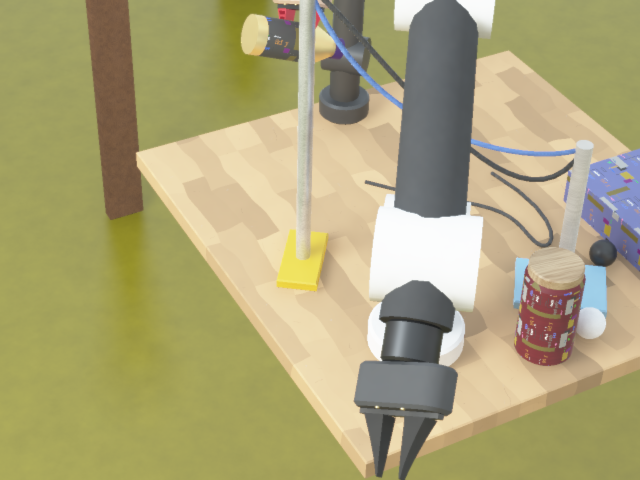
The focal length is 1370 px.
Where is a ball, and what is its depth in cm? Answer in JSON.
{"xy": [590, 323], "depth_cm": 182.6}
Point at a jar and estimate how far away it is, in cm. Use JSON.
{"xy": [550, 306], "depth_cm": 173.9}
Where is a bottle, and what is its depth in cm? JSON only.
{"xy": [283, 39], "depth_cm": 182.7}
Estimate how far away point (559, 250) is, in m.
1.765
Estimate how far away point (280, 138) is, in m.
2.211
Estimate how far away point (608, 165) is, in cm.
207.3
